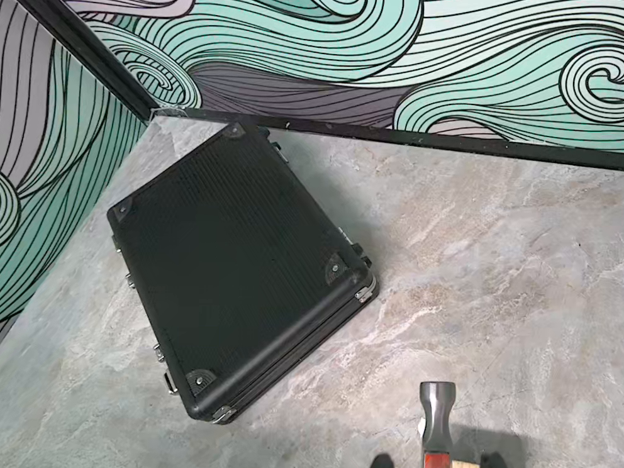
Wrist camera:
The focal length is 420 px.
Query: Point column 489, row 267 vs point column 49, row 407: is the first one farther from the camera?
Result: No
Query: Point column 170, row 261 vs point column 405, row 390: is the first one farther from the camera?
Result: Yes
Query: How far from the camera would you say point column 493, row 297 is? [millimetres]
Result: 419 mm
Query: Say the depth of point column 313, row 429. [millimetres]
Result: 437 mm
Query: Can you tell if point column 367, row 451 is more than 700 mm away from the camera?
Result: No
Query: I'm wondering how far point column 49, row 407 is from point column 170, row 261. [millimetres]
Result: 213 mm
